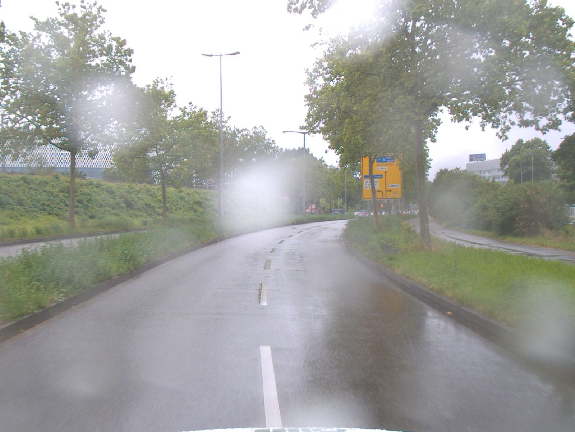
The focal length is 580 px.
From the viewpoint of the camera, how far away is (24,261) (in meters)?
10.7

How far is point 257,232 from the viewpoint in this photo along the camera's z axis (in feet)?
124

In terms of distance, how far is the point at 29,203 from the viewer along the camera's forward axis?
57.8 metres

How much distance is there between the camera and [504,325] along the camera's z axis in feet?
24.6

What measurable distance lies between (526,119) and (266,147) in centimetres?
6230

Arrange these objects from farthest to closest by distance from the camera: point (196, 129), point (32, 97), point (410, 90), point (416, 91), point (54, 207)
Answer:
1. point (54, 207)
2. point (196, 129)
3. point (32, 97)
4. point (416, 91)
5. point (410, 90)

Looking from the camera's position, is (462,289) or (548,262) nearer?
(462,289)

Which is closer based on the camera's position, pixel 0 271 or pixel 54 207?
pixel 0 271

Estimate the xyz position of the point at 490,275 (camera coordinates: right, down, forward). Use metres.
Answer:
(3.75, 1.04, 10.84)

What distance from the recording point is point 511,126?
19283mm

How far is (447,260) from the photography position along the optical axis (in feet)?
46.7

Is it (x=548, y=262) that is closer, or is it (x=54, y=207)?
(x=548, y=262)

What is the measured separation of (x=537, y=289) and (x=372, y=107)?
14.6m

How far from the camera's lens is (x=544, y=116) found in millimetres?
16377

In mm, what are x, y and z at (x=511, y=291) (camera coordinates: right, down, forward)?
(3444, 1100, 9045)

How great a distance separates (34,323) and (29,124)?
3003 cm

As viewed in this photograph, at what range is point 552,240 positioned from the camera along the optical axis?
24034mm

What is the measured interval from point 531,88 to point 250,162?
1987 inches

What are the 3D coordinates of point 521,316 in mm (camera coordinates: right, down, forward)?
(2999, 1225, 7523)

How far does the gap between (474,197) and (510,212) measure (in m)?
11.7

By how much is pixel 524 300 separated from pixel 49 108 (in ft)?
96.7

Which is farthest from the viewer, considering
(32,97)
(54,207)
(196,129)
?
(54,207)

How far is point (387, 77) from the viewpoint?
55.0ft
